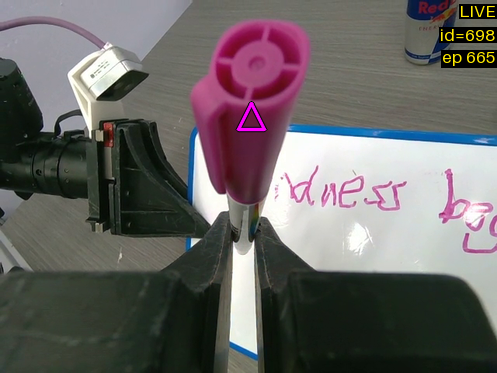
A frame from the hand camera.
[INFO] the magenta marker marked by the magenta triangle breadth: 16 millimeters
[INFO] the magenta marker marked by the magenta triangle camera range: 46 millimeters
